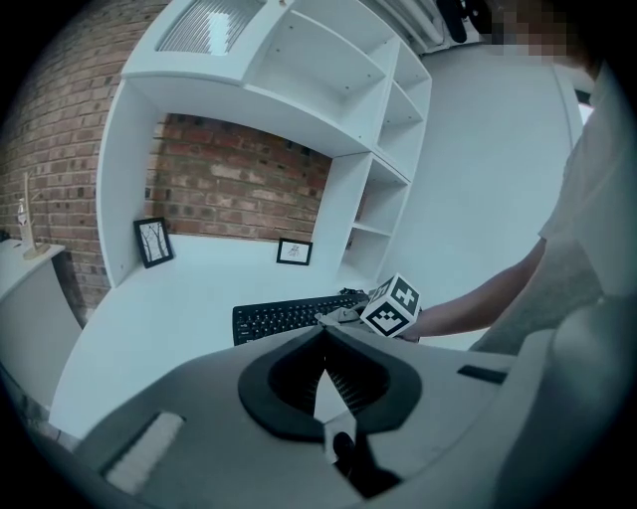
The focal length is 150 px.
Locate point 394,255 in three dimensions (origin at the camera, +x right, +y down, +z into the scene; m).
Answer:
(0.407, 0.021, 0.778)

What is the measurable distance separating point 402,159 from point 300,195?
0.529 meters

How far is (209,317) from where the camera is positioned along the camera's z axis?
278 mm

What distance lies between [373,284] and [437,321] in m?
0.486

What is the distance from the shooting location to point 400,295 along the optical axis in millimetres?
218

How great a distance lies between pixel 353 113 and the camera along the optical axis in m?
0.467

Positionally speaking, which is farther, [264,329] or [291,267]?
[291,267]

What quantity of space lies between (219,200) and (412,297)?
704 mm

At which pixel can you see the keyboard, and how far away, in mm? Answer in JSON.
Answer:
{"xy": [274, 319], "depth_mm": 320}

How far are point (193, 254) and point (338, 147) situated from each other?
0.677 m

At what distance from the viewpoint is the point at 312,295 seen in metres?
0.482

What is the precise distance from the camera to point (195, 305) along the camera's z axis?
0.290m

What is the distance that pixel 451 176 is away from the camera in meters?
0.537

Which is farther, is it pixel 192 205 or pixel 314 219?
pixel 314 219

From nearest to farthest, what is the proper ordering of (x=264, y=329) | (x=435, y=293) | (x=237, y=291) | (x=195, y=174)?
(x=264, y=329), (x=237, y=291), (x=195, y=174), (x=435, y=293)

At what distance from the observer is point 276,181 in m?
0.611

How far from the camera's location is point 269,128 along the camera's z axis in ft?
1.372

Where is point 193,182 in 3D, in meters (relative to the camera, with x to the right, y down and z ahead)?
(-0.492, -0.271, 0.448)
